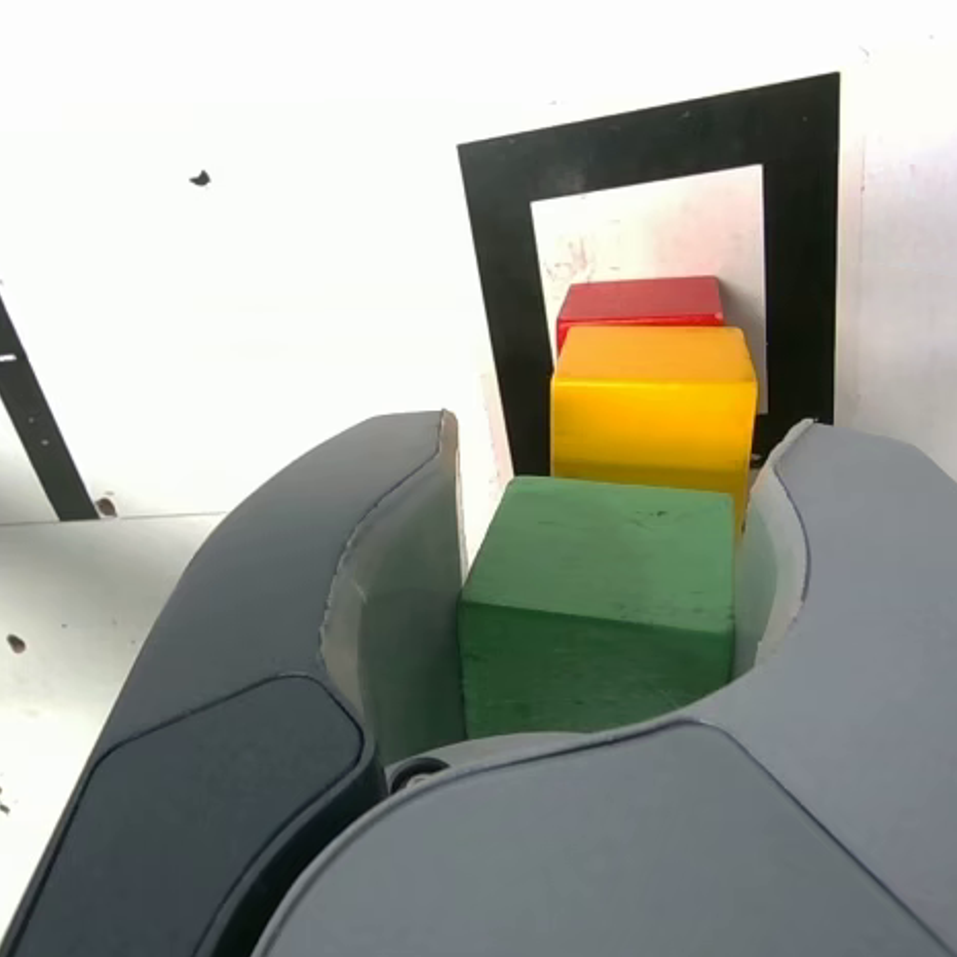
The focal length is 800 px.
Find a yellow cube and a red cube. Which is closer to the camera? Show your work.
Yellow cube: pixel (654, 401), depth ≈ 16.1 cm
Red cube: pixel (668, 298), depth ≈ 20.5 cm
Compare the depths: 16.1 < 20.5
Closer: yellow cube
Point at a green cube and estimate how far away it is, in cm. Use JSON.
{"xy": [635, 625], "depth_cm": 11.0}
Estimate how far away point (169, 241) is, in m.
0.254
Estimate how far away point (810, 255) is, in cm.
21.4
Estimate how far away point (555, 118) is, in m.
0.213
